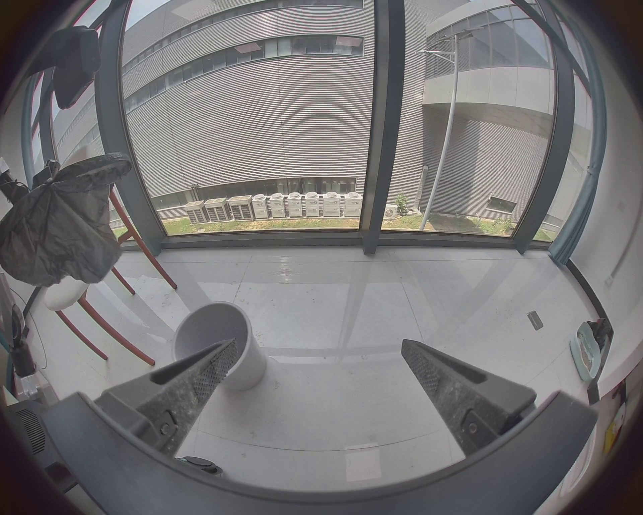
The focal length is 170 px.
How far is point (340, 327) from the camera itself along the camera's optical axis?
1.780 feet

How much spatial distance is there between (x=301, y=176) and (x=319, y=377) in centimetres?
81.1

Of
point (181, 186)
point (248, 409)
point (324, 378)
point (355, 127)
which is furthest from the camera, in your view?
point (181, 186)

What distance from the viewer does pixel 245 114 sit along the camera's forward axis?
1.969 feet

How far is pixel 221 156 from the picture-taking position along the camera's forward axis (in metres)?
0.694

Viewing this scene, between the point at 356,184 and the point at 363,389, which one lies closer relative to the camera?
the point at 363,389

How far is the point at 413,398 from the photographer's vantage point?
36.0 centimetres

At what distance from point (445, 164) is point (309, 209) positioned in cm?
78.1

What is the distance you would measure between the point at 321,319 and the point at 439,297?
1.659 feet

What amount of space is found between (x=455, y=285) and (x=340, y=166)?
788mm

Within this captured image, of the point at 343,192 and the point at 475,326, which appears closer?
the point at 475,326

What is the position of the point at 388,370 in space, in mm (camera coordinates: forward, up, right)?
(430, -323, 198)

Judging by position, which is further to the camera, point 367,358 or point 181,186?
point 181,186

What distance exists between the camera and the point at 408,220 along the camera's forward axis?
906 mm

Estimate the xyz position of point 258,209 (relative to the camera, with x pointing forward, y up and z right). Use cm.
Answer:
(87.0, 25.8, -32.9)

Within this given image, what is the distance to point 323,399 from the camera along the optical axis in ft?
1.229

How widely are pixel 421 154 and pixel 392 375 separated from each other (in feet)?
3.097

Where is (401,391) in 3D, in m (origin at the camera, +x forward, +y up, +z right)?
(0.380, -0.367, 0.223)

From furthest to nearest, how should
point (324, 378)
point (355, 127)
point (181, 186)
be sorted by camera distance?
point (181, 186) → point (355, 127) → point (324, 378)

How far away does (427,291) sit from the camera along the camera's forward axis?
26.05 inches

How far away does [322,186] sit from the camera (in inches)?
32.26

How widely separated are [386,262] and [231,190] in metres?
0.863

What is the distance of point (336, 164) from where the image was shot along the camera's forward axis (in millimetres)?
760
